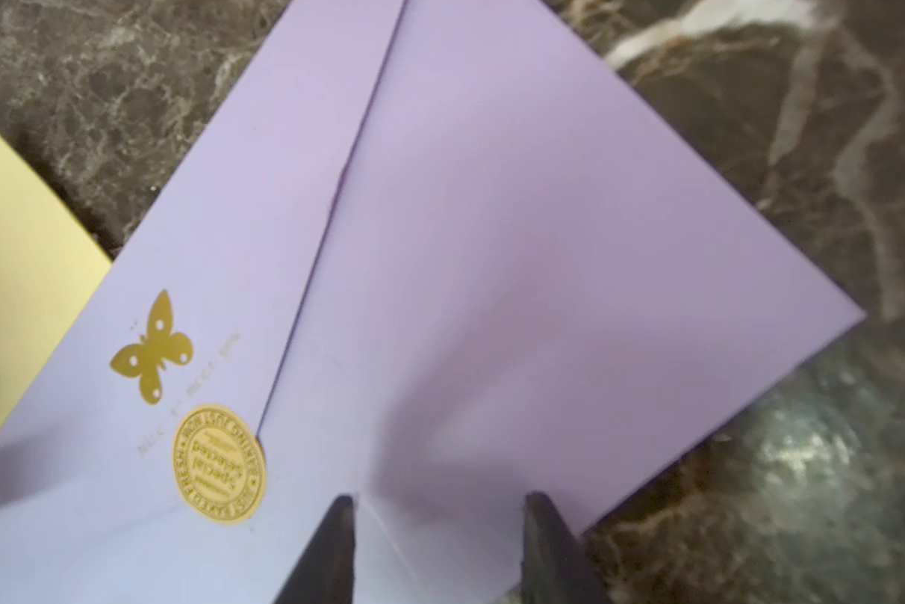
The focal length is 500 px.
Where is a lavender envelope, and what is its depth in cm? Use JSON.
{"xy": [443, 248], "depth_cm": 9.9}
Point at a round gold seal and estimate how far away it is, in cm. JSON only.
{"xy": [219, 469], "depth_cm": 11.8}
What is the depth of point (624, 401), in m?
0.090
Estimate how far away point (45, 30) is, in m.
0.131
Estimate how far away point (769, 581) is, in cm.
8.6
